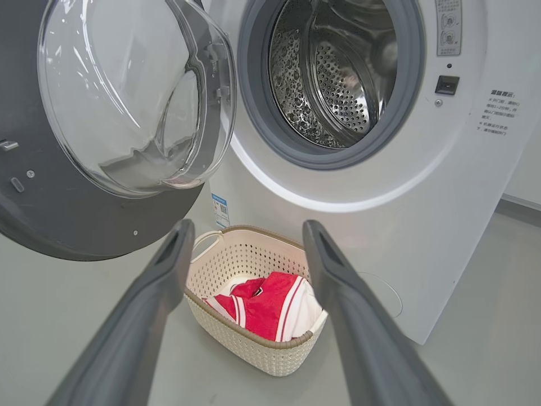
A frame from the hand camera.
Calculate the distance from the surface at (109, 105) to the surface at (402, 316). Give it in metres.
0.561

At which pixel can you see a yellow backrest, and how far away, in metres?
Not in the image

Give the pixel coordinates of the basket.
(243, 338)

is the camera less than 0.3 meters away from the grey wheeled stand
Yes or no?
No grey wheeled stand in this image

